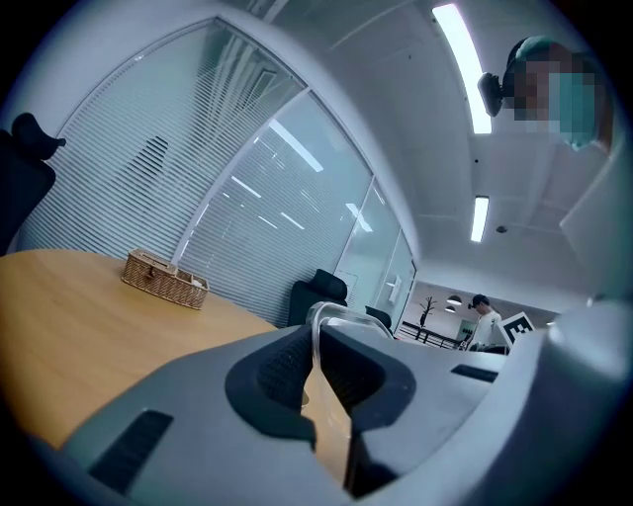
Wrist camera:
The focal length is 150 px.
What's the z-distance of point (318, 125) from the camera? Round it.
Roughly 40 inches.
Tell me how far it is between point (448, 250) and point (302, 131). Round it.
Roughly 179 inches.
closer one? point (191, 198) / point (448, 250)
Point (191, 198).
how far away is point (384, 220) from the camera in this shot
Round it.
Roughly 75 inches.
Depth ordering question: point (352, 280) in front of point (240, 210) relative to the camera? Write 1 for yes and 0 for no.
0
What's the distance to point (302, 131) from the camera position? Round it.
Roughly 36 inches.
